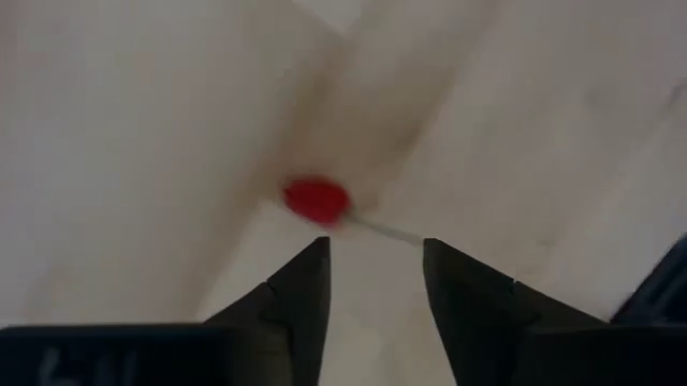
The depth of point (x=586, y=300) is 8 inches.
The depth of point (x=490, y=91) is 6 inches.
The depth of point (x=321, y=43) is 6 inches.
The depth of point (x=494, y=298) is 3 inches.
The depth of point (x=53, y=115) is 6 inches.
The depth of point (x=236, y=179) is 6 inches.
